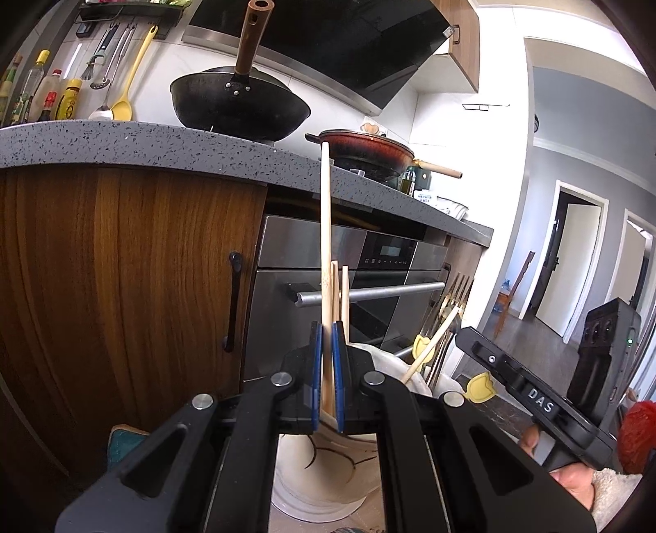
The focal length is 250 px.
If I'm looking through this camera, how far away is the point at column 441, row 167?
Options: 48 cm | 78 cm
78 cm
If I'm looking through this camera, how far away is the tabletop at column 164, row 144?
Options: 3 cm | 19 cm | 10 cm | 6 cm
19 cm
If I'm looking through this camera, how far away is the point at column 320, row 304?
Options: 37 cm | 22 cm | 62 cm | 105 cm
37 cm
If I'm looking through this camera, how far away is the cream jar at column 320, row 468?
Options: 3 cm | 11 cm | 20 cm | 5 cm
11 cm
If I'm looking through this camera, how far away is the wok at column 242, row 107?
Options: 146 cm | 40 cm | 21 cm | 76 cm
40 cm
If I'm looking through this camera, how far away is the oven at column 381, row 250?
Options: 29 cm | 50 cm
50 cm
